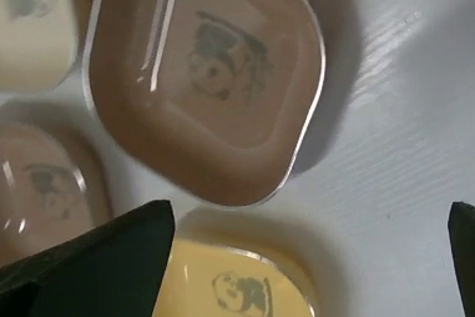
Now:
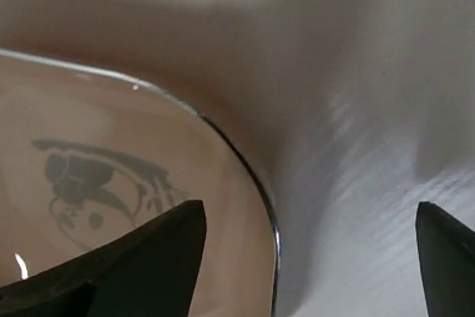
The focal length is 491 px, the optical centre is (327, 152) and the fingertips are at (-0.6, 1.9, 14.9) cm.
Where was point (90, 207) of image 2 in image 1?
[213, 62]
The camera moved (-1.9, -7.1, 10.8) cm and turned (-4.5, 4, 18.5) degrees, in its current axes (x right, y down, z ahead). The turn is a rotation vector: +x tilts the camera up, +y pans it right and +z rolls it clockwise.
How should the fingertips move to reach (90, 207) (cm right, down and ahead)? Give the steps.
In image 1: (213, 62)
Lens distortion: small
With the camera's turn undone = (213, 62) rotated by (4.5, -4, -18.5) degrees = (145, 68)
Shift in y = 68 - 207 = -139 px
Pixels from centre = 68 - 152 = -84 px
Depth = (focal length × move down - pixels from centre × move ahead) / shift = (491 × (-7.1) - (-84) × 10.8) / (-139) = (-3486.1 - (-907.2)) / (-139) = -2578.9 / (-139) = 18.6 cm
Right of the camera = (x - centre x) × depth / focal length = (90 - 327) × 18.6 / 491 = -9.0 cm
Down from the camera = (y - centre y) × depth / focal length = (207 - 152) × 18.6 / 491 = 2.1 cm
From the fingertips = (right, down, depth) - fingertips = (-9.0, 2.1, 18.6) - (-0.6, 1.9, 14.9) = (-8.4, 0.2, 3.7) cm
If I closed now, would that point be between the fingertips? no
